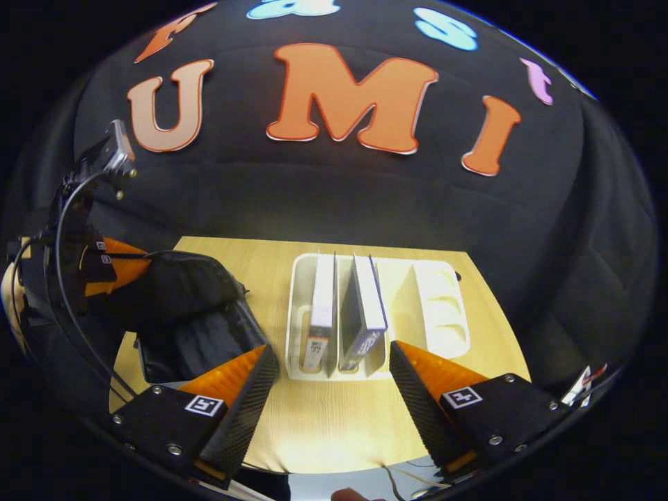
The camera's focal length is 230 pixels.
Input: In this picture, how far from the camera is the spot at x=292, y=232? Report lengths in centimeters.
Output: 68.0
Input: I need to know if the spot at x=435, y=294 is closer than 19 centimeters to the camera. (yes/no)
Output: No
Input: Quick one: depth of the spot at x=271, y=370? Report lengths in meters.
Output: 0.124
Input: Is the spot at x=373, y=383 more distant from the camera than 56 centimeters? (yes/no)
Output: No
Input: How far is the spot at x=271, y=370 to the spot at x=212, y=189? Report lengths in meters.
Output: 0.556
